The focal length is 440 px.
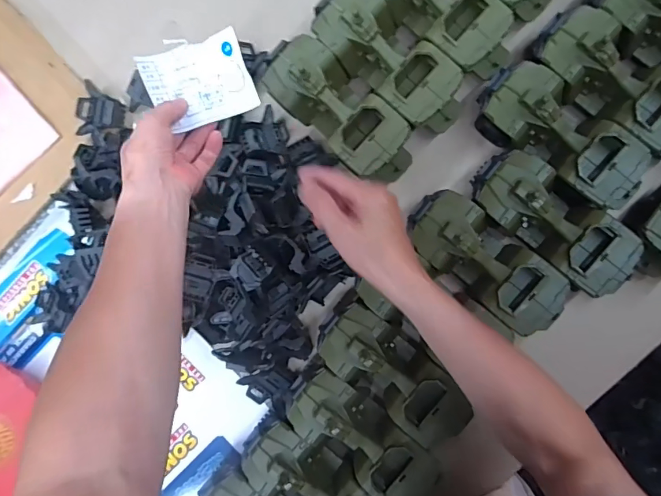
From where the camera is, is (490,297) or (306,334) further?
(306,334)

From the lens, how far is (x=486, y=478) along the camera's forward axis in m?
0.526

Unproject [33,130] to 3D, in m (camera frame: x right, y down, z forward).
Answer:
(-0.378, -0.151, 0.629)

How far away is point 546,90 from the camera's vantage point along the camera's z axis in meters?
0.436

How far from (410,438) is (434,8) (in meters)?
0.467

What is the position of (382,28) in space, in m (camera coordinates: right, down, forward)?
(0.062, -0.248, 0.505)

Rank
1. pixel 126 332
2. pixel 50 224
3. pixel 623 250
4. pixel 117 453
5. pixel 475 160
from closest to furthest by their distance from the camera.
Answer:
pixel 117 453 → pixel 126 332 → pixel 623 250 → pixel 475 160 → pixel 50 224

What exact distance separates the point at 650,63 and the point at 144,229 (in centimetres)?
53.7

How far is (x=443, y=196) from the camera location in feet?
1.535

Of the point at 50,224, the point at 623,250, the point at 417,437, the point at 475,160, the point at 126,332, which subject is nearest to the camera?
the point at 126,332

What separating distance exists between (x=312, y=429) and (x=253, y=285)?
0.560 ft

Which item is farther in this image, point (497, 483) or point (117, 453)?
point (497, 483)

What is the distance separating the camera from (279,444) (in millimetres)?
497

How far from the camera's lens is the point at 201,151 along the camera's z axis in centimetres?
46.5

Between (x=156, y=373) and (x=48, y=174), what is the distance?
0.439m

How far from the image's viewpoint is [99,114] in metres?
0.608

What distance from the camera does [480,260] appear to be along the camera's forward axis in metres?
0.448

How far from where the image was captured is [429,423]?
1.526 ft

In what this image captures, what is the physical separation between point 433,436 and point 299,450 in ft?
0.486

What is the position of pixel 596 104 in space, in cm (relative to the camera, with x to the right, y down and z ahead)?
(29.8, -16.0, 46.6)

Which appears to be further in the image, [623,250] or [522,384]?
[623,250]

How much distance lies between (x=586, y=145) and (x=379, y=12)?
0.264 m

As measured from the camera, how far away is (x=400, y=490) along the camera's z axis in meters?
0.470
